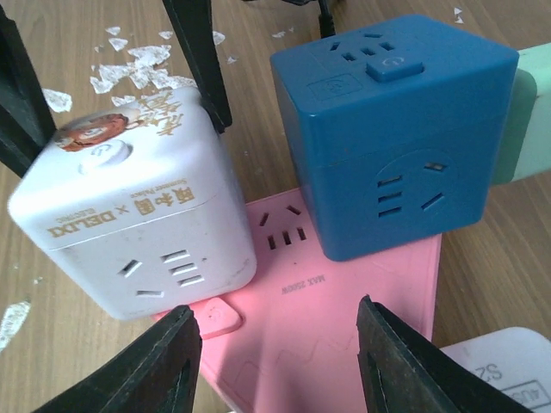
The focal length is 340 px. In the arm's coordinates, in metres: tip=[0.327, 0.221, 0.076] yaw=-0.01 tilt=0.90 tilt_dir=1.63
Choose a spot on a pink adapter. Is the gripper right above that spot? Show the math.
Pink adapter: pixel (280, 335)
Where the gripper would land: (282, 328)
Offset right in the image ≈ -0.001 m
Offset up in the image ≈ -0.002 m
Image right, in the arm's axes = (cos(yaw), sin(yaw)) = (cos(-0.01), sin(-0.01)) = (1.000, -0.010)
Image up, in the arm's axes = (-sin(yaw), cos(yaw)) = (0.010, 1.000)
Move = offset right * image right + offset up * image up = -0.001 * (1.000, -0.010) + (-0.002) * (0.010, 1.000) = (-0.001, -0.002) m
Goal = tip + move = (0.327, 0.221) + (-0.001, -0.002) = (0.326, 0.219) m
Distance to move = sqrt((-0.001)^2 + (-0.002)^2) = 0.002 m
Lined up (within 0.02 m)? 0.002 < 0.02, so yes
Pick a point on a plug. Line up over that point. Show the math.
Plug: pixel (394, 105)
Where the gripper would land: (282, 328)
Offset right in the image ≈ 0.034 m
Offset up in the image ≈ 0.048 m
Image right, in the arm's axes = (cos(yaw), sin(yaw)) = (cos(-0.01), sin(-0.01)) = (1.000, -0.010)
Image up, in the arm's axes = (-sin(yaw), cos(yaw)) = (0.010, 1.000)
Move = offset right * image right + offset up * image up = 0.034 * (1.000, -0.010) + 0.048 * (0.010, 1.000) = (0.034, 0.048) m
Goal = tip + move = (0.327, 0.221) + (0.034, 0.048) = (0.361, 0.269) m
Distance to move = sqrt(0.034^2 + 0.048^2) = 0.059 m
Lined up before the move (within 0.02 m)? 0.059 >= 0.02, so no
